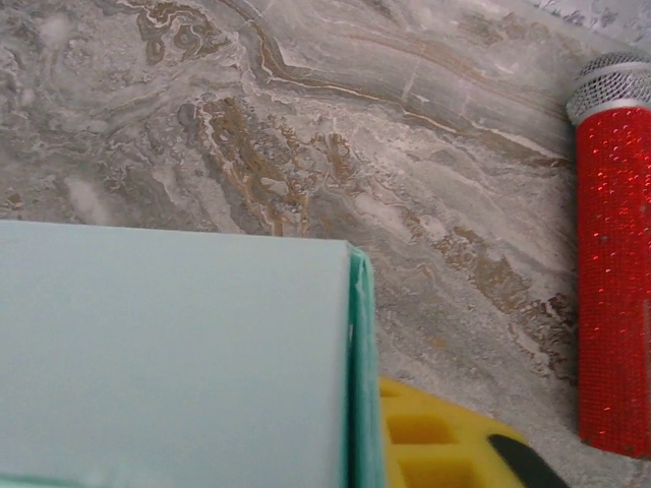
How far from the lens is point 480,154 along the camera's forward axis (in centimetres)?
25.2

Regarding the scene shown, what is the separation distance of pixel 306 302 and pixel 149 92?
0.204 m

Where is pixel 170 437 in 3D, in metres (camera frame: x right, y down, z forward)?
(-0.024, 0.030, 0.061)

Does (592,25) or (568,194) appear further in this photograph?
(592,25)

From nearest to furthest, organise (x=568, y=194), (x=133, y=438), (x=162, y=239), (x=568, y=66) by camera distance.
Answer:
(x=133, y=438) < (x=162, y=239) < (x=568, y=194) < (x=568, y=66)

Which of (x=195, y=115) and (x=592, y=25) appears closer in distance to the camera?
(x=195, y=115)

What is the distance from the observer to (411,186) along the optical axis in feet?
0.777

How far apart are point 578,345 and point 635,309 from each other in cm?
4.1

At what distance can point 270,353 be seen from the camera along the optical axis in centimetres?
7.1

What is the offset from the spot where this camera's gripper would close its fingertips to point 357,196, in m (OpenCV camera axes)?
(0.017, -0.063, 0.136)

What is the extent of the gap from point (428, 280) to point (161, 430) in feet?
0.592

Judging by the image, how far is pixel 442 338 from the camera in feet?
0.700

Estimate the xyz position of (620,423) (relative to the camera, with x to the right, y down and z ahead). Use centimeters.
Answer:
(13.6, 8.3, 18.2)

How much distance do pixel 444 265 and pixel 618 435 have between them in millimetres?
111

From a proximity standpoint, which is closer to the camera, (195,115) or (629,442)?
(629,442)

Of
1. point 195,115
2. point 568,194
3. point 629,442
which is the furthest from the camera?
point 568,194

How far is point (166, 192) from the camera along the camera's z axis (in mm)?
212

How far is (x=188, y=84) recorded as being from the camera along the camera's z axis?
233 millimetres

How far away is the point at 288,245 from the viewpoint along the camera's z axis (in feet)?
0.290

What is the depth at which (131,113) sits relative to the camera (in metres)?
0.222

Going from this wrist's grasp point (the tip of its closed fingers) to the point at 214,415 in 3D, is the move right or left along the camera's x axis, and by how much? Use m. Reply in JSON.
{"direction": "left", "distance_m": 0.019}

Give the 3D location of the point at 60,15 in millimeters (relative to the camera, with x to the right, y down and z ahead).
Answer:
(-157, -135, 232)

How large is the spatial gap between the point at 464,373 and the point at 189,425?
0.180 metres

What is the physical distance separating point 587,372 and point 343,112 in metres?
0.197

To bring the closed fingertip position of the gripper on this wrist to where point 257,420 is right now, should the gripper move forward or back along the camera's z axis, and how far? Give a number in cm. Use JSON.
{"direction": "back", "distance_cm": 3.0}

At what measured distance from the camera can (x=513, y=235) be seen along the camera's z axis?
9.38 inches

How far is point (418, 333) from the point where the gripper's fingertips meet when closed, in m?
0.128
